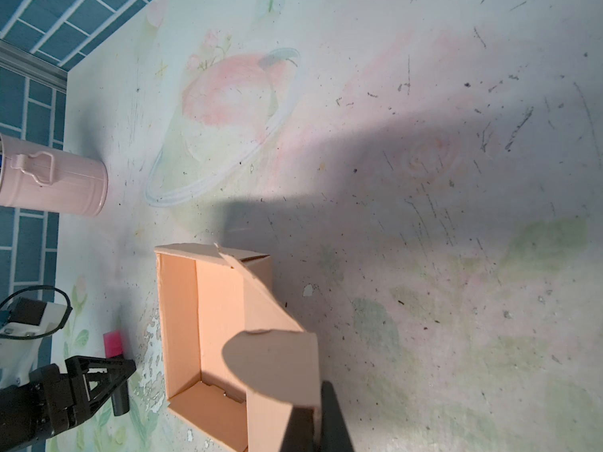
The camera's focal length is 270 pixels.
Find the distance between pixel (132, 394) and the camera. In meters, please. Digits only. 0.366
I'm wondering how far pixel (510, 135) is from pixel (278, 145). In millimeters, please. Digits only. 194
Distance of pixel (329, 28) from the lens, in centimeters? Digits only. 26.6
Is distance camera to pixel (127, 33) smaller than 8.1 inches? Nope.
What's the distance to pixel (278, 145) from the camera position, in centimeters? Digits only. 28.2
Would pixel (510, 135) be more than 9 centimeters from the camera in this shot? Yep.
